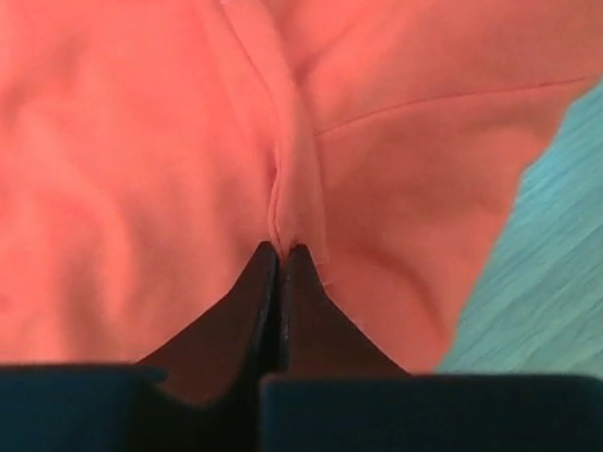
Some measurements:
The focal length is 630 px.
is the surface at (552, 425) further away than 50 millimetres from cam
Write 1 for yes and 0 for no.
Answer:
0
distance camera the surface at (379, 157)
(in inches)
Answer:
6.1
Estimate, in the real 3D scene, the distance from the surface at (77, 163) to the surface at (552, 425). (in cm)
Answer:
14.8
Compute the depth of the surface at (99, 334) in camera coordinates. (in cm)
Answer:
17.0
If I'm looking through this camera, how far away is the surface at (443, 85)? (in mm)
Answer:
149
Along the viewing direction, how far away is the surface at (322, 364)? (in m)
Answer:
0.081
